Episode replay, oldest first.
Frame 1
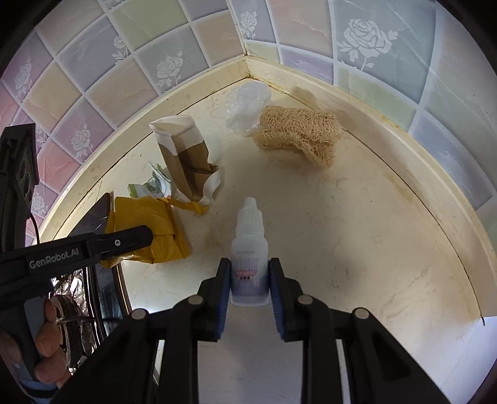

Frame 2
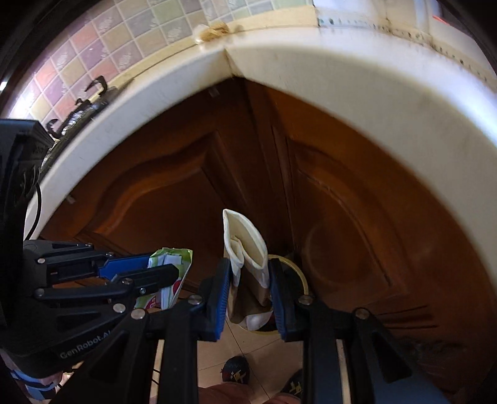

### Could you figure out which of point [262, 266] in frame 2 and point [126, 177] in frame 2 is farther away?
Looks like point [126, 177] in frame 2.

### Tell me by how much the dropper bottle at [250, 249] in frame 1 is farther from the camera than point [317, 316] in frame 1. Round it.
Around 5 centimetres deeper.

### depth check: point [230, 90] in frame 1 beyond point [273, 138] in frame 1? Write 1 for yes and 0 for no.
1

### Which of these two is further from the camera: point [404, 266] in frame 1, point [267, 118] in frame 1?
Probably point [267, 118] in frame 1.

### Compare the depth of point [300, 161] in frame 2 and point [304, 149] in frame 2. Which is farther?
point [300, 161] in frame 2

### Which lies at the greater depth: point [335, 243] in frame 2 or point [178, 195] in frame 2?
Point [178, 195] in frame 2 is the more distant one.

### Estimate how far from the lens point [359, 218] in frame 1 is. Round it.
14 centimetres or so.

